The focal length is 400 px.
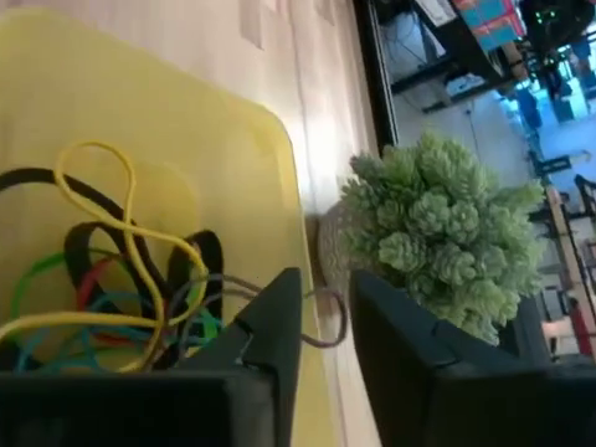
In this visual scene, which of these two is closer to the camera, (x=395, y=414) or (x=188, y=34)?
(x=395, y=414)

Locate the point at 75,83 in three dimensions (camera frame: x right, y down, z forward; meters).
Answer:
(-0.079, -0.049, 0.142)

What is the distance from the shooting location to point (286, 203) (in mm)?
193

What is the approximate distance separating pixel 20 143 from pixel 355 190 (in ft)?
0.564

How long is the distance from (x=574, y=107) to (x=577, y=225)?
139.4 centimetres

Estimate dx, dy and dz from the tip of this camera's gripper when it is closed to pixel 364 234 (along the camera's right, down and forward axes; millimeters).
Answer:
(30, -12, 134)

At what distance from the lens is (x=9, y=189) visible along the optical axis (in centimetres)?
15.5

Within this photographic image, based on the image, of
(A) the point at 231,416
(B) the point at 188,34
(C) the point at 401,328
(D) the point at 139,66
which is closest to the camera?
(A) the point at 231,416

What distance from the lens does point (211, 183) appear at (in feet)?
0.741

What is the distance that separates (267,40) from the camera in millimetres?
330

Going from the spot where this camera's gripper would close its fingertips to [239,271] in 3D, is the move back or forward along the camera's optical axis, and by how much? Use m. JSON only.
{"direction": "forward", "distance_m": 0.097}

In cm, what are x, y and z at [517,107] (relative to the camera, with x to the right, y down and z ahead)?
(201.8, -106.9, 370.7)

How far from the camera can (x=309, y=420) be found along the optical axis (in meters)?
0.172

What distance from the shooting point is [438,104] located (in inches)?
126.49

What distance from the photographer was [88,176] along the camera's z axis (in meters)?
0.182

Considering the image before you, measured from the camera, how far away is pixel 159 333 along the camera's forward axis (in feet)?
0.482

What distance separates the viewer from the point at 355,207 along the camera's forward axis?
0.827ft

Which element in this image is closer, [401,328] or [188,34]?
[401,328]

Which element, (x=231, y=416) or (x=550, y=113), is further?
(x=550, y=113)

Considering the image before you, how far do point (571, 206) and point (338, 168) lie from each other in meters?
3.011

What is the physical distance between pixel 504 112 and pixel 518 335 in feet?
8.000

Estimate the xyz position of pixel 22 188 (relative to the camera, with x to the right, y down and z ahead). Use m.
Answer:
(-0.109, -0.014, 0.159)

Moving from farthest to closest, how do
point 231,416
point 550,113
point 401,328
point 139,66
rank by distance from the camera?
point 550,113 > point 139,66 > point 401,328 > point 231,416

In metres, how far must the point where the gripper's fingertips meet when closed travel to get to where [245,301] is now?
0.106

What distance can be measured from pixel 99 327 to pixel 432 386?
13.7 cm

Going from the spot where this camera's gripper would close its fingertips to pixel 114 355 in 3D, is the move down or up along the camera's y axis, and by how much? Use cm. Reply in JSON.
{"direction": "down", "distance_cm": 3.6}

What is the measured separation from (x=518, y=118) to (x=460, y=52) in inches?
109.58
